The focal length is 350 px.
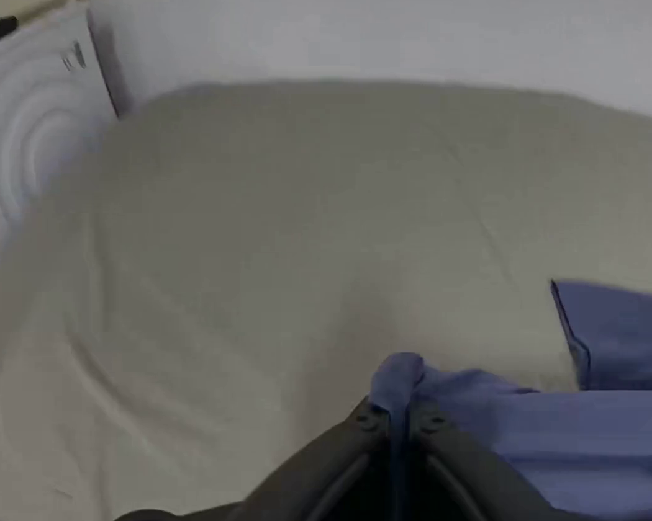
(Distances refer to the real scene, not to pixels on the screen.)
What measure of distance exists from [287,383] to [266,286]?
0.367 ft

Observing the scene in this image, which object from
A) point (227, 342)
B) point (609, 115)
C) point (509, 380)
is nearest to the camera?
point (509, 380)

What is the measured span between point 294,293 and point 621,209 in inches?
18.58

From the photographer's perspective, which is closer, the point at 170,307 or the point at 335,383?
the point at 335,383

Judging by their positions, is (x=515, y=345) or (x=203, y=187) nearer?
(x=515, y=345)

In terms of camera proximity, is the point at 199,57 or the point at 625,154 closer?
the point at 625,154

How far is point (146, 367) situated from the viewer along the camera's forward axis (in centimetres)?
31.8

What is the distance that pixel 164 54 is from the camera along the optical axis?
885 mm

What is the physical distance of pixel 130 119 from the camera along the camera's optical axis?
0.791 m

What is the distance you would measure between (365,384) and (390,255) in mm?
149

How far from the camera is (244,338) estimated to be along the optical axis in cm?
32.8

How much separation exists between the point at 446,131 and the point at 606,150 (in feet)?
1.100

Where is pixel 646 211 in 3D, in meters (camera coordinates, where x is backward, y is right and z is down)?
(-0.376, 0.479, -0.075)

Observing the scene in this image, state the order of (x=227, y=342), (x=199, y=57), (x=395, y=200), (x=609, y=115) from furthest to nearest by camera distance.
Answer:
1. (x=199, y=57)
2. (x=609, y=115)
3. (x=395, y=200)
4. (x=227, y=342)

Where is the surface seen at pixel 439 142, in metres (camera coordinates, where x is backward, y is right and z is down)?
(-0.545, 0.184, -0.200)

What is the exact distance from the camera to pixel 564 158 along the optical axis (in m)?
0.491

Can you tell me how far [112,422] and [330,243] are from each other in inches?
11.82

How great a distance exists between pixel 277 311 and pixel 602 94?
101.6 centimetres

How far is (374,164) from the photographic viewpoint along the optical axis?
0.508 metres

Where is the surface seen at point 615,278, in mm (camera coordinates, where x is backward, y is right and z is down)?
(-308, 328, 23)

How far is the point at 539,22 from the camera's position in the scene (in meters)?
0.626

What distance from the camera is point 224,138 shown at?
0.622m

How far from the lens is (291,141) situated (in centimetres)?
58.6
